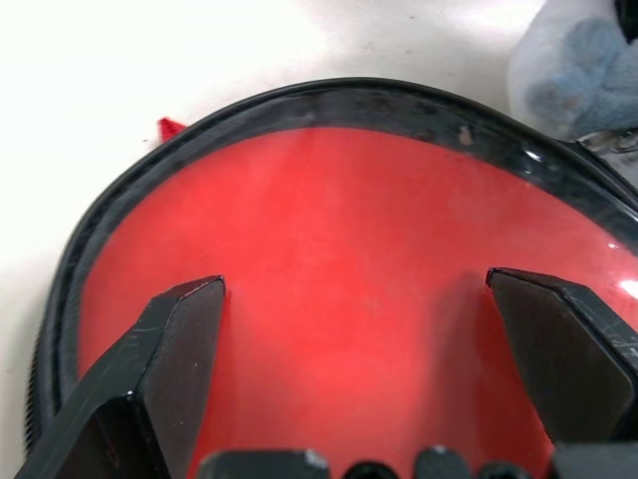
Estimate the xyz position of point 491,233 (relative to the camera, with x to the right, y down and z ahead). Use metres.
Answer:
(0.052, -0.003, 0.116)

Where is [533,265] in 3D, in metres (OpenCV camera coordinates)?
(0.062, 0.007, 0.112)

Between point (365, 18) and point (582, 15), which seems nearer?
point (582, 15)

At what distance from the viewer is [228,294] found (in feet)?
0.339

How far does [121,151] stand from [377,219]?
97 millimetres

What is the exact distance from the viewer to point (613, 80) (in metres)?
0.130

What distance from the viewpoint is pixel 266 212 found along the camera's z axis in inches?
4.60

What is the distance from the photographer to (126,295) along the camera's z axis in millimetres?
97

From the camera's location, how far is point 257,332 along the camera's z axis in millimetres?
99

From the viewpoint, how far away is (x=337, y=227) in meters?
0.116

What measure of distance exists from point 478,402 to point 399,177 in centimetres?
6.9

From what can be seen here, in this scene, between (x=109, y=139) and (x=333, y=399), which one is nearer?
(x=333, y=399)

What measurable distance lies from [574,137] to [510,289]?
0.087 meters

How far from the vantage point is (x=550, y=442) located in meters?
0.084

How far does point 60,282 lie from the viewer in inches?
3.71

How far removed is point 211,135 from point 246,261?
0.153ft

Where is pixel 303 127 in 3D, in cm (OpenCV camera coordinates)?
(-0.5, -3.9, 13.3)

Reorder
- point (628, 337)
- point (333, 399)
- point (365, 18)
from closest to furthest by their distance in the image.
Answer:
1. point (628, 337)
2. point (333, 399)
3. point (365, 18)

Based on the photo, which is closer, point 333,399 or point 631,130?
point 333,399

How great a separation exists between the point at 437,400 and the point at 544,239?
0.060 meters

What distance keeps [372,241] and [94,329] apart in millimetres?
75

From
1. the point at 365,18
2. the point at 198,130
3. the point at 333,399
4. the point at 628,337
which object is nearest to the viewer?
the point at 628,337

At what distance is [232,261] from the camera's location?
10.8cm
